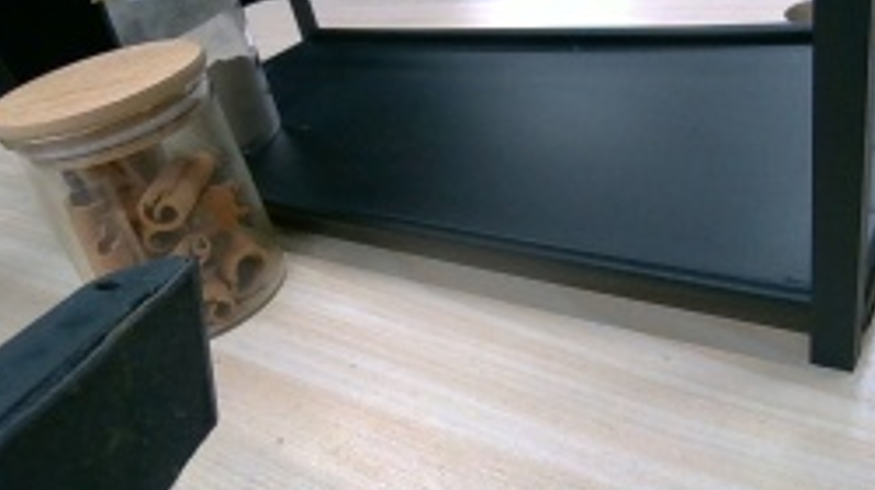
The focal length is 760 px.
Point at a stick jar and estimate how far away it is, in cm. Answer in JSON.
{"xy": [148, 183], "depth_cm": 29.1}
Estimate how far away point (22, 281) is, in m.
0.391
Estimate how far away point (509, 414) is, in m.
0.246
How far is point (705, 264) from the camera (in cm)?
27.1
